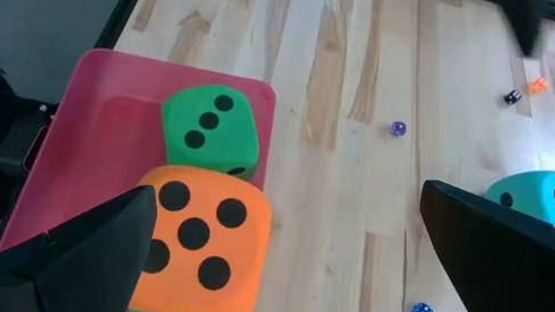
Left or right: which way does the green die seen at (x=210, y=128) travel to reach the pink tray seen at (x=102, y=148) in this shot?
left
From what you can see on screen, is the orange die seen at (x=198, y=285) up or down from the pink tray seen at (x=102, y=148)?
down
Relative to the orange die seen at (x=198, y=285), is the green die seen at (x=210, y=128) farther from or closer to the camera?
farther
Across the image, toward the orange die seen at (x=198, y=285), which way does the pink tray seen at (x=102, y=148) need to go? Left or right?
right
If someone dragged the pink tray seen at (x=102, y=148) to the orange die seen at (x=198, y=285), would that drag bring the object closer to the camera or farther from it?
closer
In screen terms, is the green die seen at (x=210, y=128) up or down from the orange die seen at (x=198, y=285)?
up
